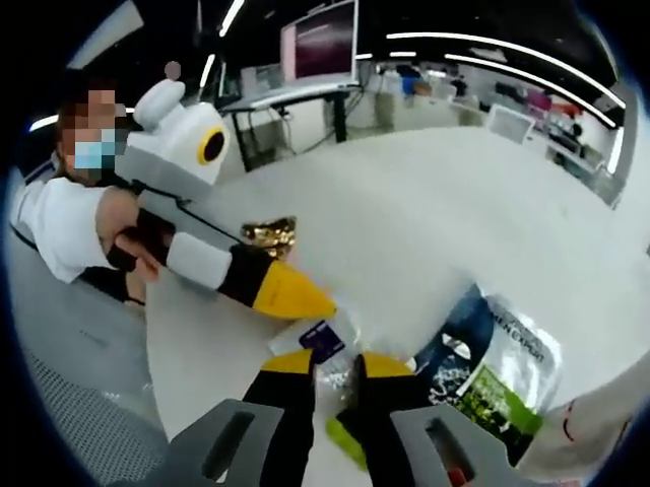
[INFO] pixel (453, 285) → pixel (239, 161) length (centimeters): 171
[INFO] pixel (407, 208) → pixel (171, 215) length (centimeters): 22
[INFO] pixel (312, 246) → pixel (335, 91) length (centimeters): 40
[INFO] pixel (407, 208) range from camera (centimeters): 23
[INFO] depth of pixel (499, 237) (centimeters): 19
